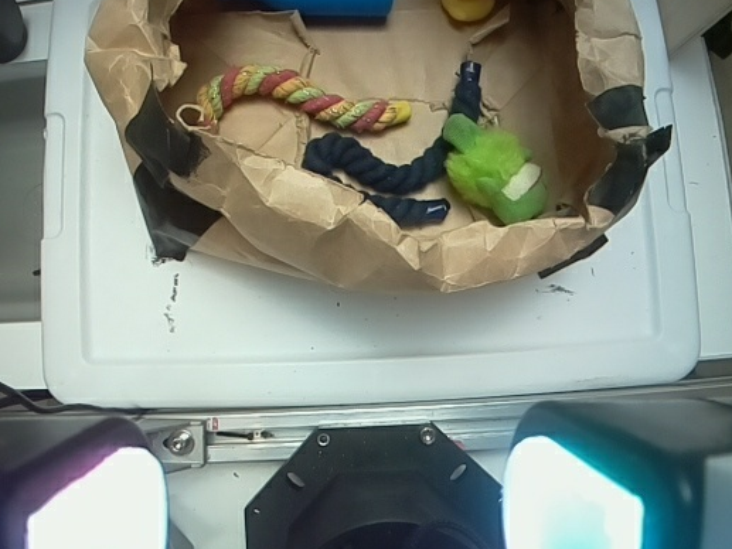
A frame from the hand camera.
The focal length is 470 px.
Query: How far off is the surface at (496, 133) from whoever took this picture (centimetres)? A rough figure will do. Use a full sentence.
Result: Along the camera's viewing axis, the surface at (496, 133) is 27 centimetres out.
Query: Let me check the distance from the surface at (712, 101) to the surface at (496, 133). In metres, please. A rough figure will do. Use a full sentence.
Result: As the crow flies, the surface at (712, 101) to the surface at (496, 133) is 0.18 metres.
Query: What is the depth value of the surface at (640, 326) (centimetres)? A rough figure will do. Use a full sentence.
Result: Relative to the camera, the surface at (640, 326) sits at a depth of 31 centimetres.
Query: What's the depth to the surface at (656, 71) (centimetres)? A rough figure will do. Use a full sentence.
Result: In camera coordinates, the surface at (656, 71) has a depth of 31 centimetres.
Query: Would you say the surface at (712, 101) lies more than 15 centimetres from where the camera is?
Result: Yes
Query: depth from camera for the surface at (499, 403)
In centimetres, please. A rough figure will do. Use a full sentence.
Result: Along the camera's viewing axis, the surface at (499, 403) is 29 centimetres out.
